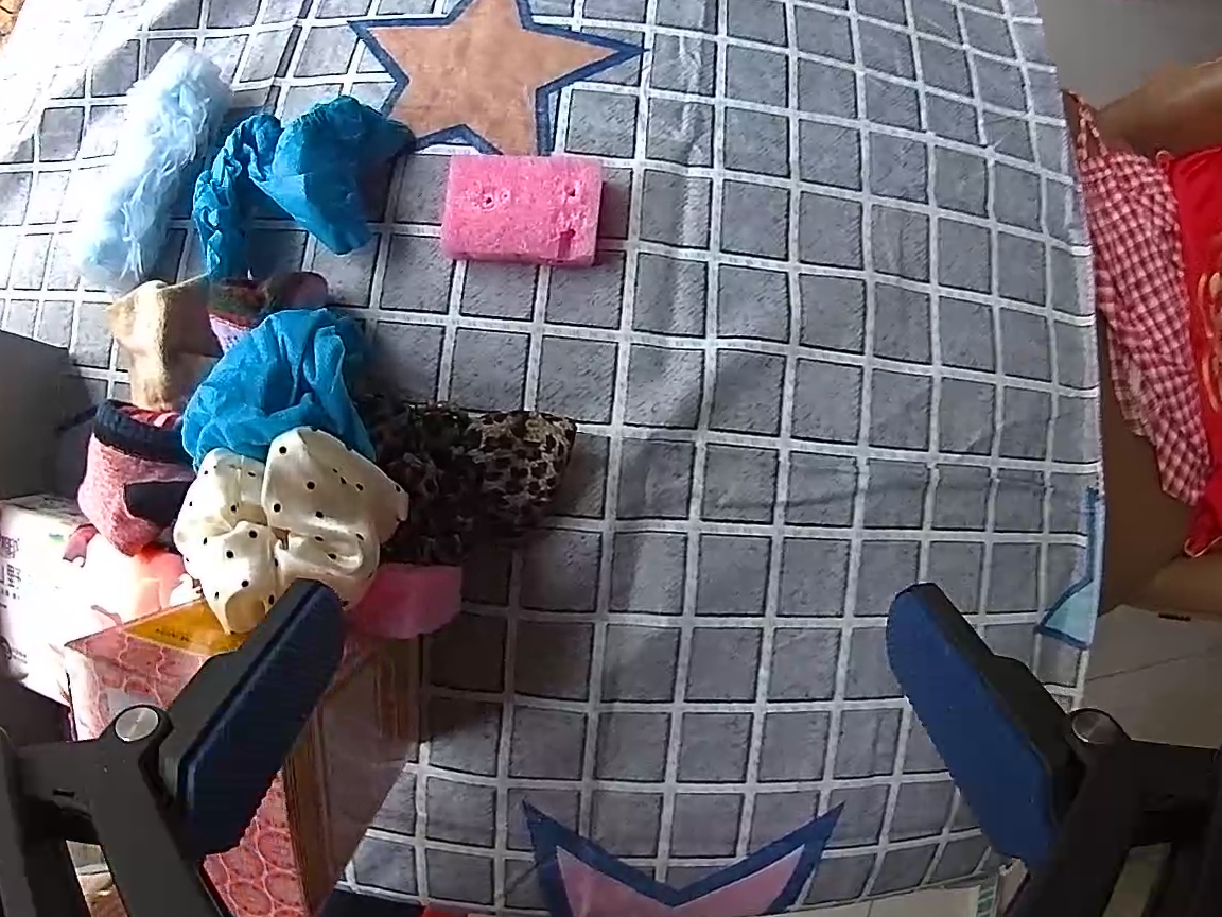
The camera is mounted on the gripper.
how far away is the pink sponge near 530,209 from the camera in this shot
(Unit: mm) Around 274 mm.
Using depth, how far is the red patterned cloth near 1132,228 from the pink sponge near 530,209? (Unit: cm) Around 50.9 cm.
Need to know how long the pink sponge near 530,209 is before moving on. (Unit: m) Around 0.069 m.
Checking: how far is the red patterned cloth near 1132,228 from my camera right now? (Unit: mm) Around 418 mm.
